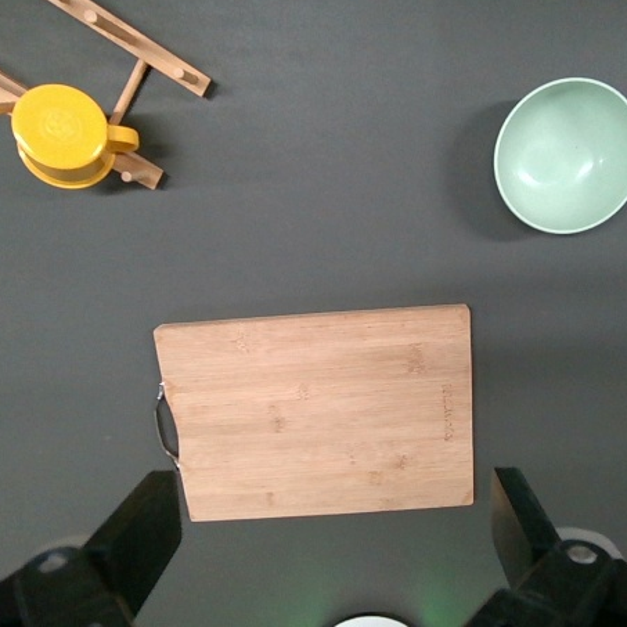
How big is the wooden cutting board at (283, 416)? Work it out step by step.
Real span ≈ 32.4 cm
Endpoints: (176, 423), (471, 404)
Apparent span = √((471 - 176)² + (423 - 404)²) = 296 px
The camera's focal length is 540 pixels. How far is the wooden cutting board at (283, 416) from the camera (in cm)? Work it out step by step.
Depth = focal length · real span / apparent span = 540 · 32.4 / 296 = 59.1 cm
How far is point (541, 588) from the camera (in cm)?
9.3
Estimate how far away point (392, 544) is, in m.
0.64
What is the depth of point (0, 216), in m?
0.54
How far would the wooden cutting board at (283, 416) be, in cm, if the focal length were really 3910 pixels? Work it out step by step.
Depth = focal length · real span / apparent span = 3910 · 32.4 / 296 = 428.0 cm
